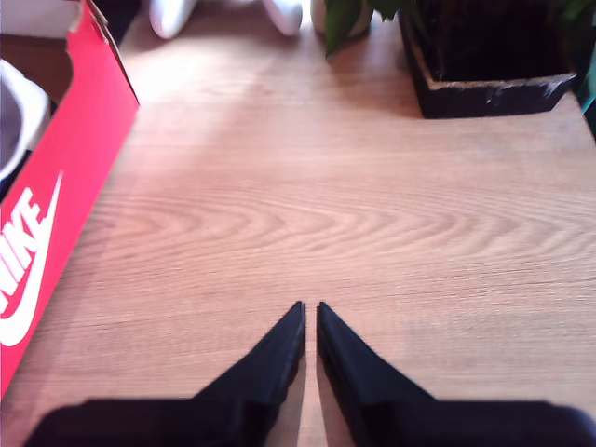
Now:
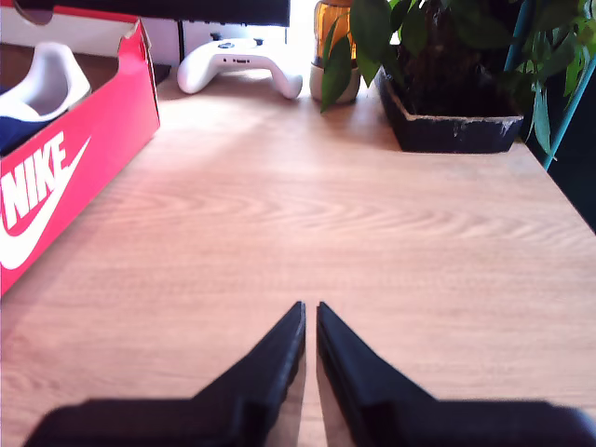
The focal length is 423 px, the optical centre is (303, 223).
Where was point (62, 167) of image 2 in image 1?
[39, 221]
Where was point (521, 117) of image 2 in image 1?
[574, 75]
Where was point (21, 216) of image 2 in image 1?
[11, 294]
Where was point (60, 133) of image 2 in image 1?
[26, 190]
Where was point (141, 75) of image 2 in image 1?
[104, 63]
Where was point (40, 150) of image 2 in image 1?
[9, 222]
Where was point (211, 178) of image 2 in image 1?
[206, 181]
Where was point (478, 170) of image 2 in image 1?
[512, 145]
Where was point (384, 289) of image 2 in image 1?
[396, 334]
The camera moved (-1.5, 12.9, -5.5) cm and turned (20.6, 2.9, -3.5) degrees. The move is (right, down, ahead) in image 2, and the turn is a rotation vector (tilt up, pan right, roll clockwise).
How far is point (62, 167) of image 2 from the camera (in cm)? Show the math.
Same point in image 1: (39, 221)
Lens distortion: small
With the camera's turn undone = (39, 221) rotated by (-20.6, -2.9, 3.5) degrees = (-13, 363)
Parallax in y = 363 - 167 = 196 px
Pixels from centre = 363 - 223 = 140 px
Depth = (focal length * move down - pixels from centre * move ahead) / parallax = (423 * 12.9 - 140 * (-5.5)) / 196 = (5456.7 - (-770)) / 196 = 6226.7 / 196 = 31.8 cm
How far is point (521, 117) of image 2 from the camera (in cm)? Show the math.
Same point in image 1: (574, 75)
Lens distortion: small
With the camera's turn undone = (574, 75) rotated by (-20.6, -2.9, 3.5) degrees = (536, 249)
Parallax in y = 249 - 117 = 132 px
Pixels from centre = 249 - 223 = 26 px
Depth = (focal length * move down - pixels from centre * move ahead) / parallax = (423 * 12.9 - 26 * (-5.5)) / 132 = (5456.7 - (-143)) / 132 = 5599.7 / 132 = 42.4 cm
